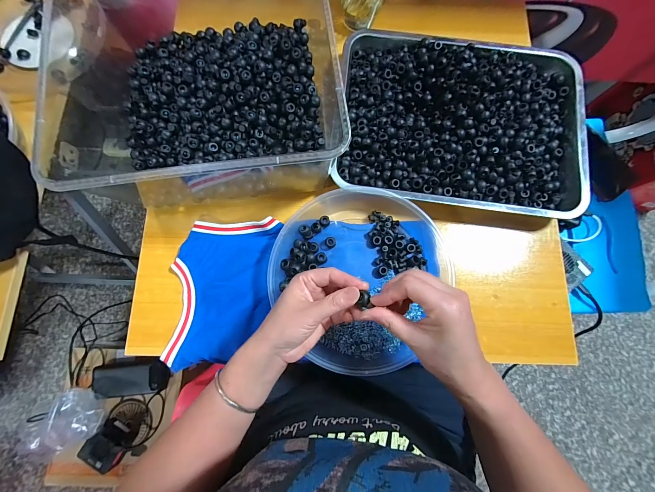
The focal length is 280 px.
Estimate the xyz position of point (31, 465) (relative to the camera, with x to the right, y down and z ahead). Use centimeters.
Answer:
(-89.4, 66.1, 84.2)

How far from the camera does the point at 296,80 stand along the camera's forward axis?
1.312 feet

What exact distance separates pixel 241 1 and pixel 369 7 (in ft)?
0.846

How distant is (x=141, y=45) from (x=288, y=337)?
50.6cm

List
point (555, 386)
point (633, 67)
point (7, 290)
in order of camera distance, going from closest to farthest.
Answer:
1. point (7, 290)
2. point (633, 67)
3. point (555, 386)

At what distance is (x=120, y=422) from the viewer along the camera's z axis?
66.7cm

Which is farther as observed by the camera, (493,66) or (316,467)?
(493,66)

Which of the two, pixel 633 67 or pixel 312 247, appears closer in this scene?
pixel 312 247

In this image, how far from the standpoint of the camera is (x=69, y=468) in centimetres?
65.1

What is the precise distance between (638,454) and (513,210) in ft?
4.313

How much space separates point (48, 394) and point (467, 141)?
4.246ft

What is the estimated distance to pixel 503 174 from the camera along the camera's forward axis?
39.9cm

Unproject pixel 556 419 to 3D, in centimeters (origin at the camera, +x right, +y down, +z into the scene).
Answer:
(75.8, 57.4, 92.4)

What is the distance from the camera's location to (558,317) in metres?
0.392

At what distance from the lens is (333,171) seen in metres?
0.379

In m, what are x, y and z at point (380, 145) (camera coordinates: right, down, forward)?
(0.075, -0.144, 0.399)

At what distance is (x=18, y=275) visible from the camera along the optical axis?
35.4 centimetres

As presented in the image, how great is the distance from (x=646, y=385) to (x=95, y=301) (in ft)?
6.335

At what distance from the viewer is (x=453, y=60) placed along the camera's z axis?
0.420 m

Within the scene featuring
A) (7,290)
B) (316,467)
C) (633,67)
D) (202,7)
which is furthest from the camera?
(633,67)

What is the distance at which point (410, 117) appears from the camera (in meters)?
0.436

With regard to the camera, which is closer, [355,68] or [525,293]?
[525,293]

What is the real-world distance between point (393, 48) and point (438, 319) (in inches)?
17.77
